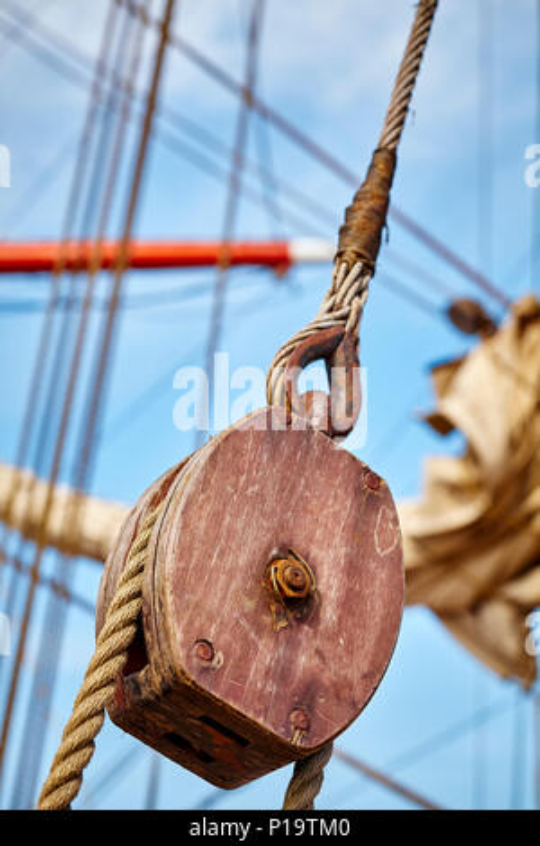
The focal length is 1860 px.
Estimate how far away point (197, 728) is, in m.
1.17
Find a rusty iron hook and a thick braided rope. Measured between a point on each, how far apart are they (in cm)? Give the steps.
Rusty iron hook: pixel (339, 378), depth ~ 125.1 cm
Thick braided rope: pixel (99, 679), depth ~ 115.4 cm
Offset in the image plane ~ 24.3 cm
Depth offset = 125.1 - 115.4 = 9.7 cm
Straight-line distance = sqrt(offset in the image plane**2 + depth offset**2) = sqrt(24.3**2 + 9.7**2) = 26.2 cm
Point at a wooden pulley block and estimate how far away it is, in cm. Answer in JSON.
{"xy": [260, 602], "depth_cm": 114.8}
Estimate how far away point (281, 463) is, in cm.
118.4
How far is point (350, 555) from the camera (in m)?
1.20
